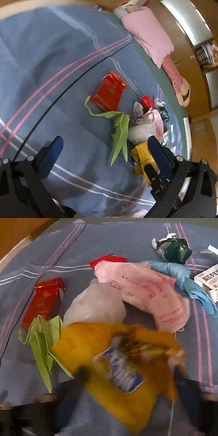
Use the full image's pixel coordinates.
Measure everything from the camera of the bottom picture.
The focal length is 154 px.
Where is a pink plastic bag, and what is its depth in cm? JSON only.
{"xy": [157, 290], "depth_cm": 18.1}
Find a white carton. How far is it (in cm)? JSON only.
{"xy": [214, 278], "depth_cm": 20.1}
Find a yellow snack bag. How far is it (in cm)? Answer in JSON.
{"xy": [122, 360], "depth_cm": 12.6}
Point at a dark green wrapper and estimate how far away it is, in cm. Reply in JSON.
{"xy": [174, 247], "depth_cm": 22.5}
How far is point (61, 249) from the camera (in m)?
0.372
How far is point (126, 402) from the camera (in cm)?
12.1
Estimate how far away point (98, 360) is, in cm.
12.1
